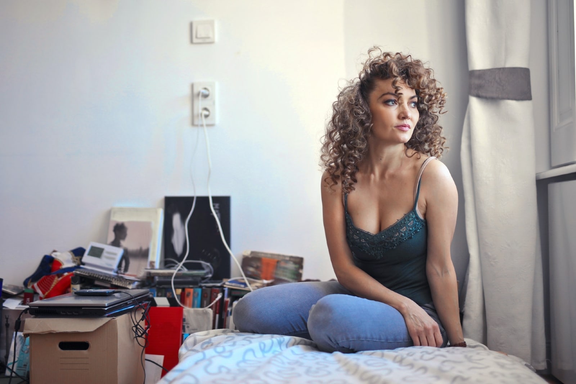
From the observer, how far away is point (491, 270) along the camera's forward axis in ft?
5.51

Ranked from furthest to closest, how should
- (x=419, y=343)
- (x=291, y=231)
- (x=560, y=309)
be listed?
(x=291, y=231) → (x=560, y=309) → (x=419, y=343)

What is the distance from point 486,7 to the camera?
178 centimetres

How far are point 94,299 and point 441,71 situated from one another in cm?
164

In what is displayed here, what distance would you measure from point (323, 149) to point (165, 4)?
1.21 meters

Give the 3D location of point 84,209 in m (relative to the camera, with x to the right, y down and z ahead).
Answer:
(-0.98, 0.08, 2.12)

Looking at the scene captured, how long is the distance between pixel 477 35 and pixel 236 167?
1.16 m

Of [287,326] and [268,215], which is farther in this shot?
[268,215]

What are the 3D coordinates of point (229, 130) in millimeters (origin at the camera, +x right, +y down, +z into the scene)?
(-276, -288, 2070)

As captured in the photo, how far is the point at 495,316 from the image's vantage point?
65.2 inches

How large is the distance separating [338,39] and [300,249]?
38.4 inches

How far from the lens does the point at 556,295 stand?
5.12ft

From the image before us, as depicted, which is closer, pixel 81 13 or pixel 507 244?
pixel 507 244

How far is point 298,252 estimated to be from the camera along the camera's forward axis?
2006 mm

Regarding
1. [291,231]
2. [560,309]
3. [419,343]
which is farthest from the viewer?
[291,231]

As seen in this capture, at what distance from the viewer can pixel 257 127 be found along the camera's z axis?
2.05 meters

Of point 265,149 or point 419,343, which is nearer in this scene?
point 419,343

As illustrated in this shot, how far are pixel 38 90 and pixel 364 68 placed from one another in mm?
1659

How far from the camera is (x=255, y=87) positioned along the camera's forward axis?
206cm

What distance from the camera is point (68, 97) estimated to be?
7.06ft

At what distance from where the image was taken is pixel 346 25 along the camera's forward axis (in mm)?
2006

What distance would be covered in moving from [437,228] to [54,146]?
1824 millimetres

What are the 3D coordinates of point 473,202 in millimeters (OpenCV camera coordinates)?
(741, 44, 1764)
